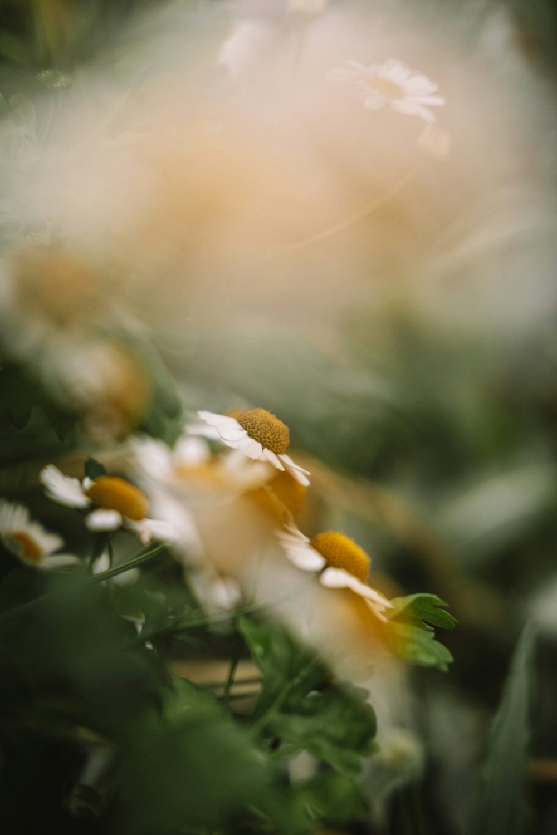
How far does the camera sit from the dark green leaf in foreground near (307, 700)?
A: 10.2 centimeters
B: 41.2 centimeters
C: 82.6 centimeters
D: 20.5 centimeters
A
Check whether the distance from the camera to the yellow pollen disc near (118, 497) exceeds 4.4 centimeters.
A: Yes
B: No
A
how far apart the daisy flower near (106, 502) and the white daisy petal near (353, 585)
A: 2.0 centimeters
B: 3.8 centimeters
B
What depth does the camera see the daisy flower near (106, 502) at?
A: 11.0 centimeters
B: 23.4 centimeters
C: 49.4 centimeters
A
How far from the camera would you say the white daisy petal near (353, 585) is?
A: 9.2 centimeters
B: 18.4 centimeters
A
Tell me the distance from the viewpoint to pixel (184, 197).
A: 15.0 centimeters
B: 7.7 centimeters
A
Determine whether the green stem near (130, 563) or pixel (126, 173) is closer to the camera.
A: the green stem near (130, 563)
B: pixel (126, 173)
A
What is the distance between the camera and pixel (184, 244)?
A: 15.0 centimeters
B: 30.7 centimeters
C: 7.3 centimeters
A
